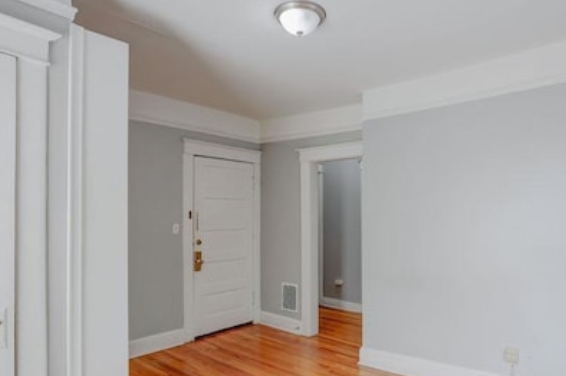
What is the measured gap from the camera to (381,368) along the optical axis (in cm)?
351

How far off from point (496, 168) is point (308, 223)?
7.27ft

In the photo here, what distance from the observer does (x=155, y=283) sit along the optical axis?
420cm

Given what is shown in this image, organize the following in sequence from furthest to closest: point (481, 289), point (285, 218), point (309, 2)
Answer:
point (285, 218) → point (481, 289) → point (309, 2)

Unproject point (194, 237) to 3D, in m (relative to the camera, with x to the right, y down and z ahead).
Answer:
(-1.00, 0.58, 4.56)

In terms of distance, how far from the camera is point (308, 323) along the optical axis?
461cm

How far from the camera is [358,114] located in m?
4.35

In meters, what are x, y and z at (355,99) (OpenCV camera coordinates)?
(0.77, -0.91, 4.20)

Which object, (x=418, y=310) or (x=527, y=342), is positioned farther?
(x=418, y=310)

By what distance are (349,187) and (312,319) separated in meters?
2.37

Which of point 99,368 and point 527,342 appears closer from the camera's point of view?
point 99,368

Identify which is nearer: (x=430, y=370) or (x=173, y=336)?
(x=430, y=370)

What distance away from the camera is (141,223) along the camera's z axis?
13.7 feet

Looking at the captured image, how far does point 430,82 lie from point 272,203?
8.10ft

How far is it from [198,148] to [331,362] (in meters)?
2.74

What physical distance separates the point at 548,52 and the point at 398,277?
212 cm

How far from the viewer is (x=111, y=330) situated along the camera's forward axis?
82.9 inches

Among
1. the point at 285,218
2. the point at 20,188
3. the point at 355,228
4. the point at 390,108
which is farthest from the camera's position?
the point at 355,228

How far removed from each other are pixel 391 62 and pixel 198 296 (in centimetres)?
320

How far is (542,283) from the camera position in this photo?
2.77 m

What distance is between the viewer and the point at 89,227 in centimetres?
207

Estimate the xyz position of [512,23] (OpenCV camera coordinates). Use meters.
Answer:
(1.48, -1.05, 2.56)

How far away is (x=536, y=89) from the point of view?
2.92m
